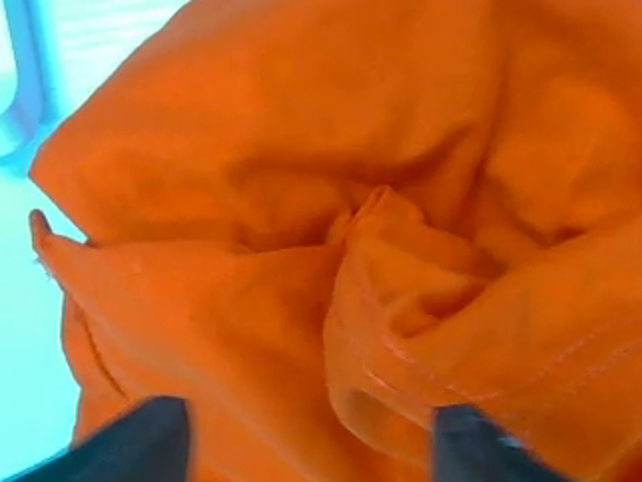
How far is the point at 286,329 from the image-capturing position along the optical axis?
218mm

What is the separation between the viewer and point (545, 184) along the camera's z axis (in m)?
0.23

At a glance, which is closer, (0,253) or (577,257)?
(577,257)

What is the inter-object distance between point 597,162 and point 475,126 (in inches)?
1.44

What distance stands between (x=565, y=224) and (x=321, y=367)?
0.08m

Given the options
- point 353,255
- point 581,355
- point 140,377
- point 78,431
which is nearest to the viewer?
point 581,355

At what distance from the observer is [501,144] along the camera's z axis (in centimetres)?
22.9

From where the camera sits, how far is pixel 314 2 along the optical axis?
209 millimetres

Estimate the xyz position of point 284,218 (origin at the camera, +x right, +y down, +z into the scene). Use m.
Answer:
(-0.010, -0.006, 0.223)

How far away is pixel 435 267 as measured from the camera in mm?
201

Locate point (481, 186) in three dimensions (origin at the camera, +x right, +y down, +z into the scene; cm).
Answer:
(4.8, -1.6, 23.7)

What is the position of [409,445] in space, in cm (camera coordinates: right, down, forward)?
(2.3, 5.2, 19.4)

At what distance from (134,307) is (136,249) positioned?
0.02 metres

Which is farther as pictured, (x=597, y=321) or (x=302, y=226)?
(x=302, y=226)

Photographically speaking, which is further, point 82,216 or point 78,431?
point 78,431

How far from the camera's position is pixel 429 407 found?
166mm

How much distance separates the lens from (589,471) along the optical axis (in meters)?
0.17

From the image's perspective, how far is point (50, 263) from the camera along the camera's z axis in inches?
8.77

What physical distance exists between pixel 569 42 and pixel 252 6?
8.5cm

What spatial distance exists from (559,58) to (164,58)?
10.6cm

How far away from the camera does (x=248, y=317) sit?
0.700 feet

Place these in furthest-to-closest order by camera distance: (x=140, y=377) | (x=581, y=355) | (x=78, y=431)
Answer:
(x=78, y=431) → (x=140, y=377) → (x=581, y=355)
